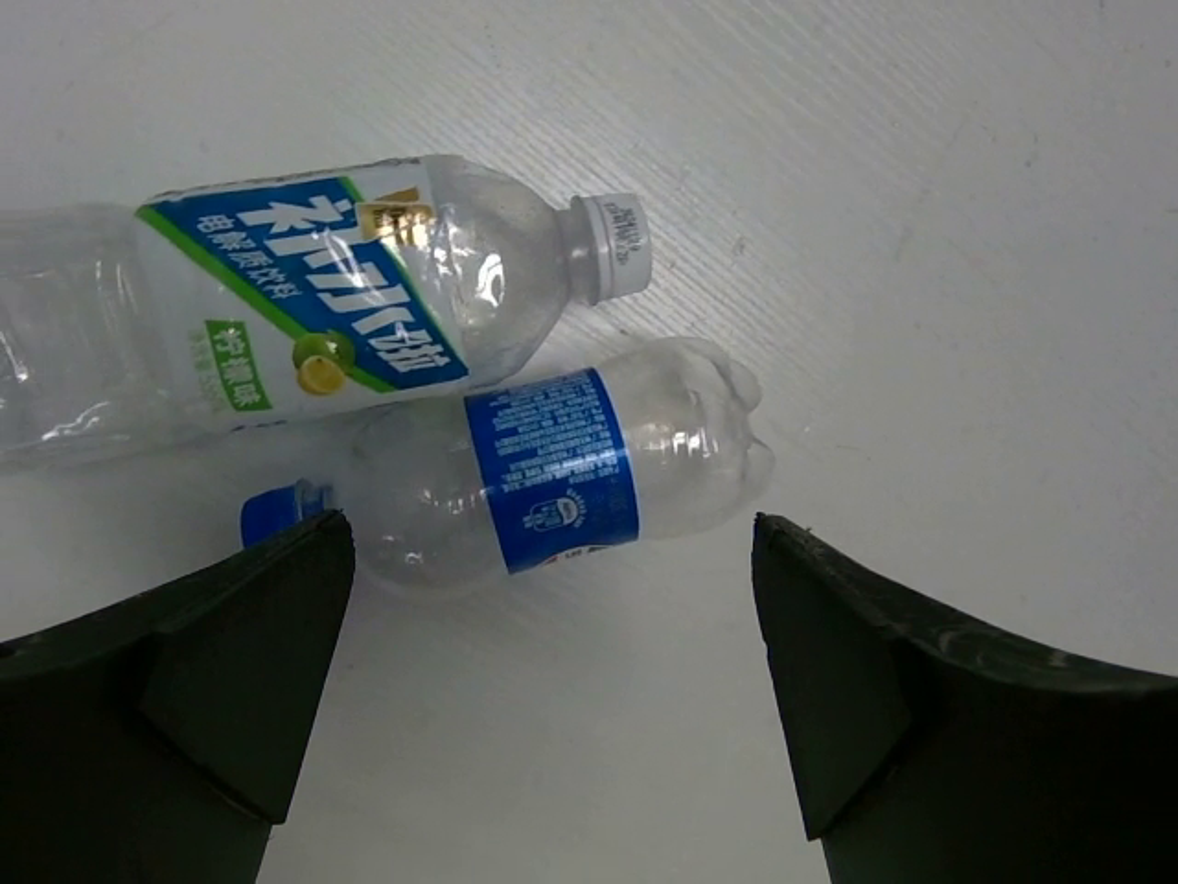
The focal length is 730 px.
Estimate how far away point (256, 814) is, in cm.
10.6
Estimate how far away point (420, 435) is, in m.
0.21
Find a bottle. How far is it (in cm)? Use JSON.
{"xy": [218, 308], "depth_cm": 17.1}
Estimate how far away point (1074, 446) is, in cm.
29.9
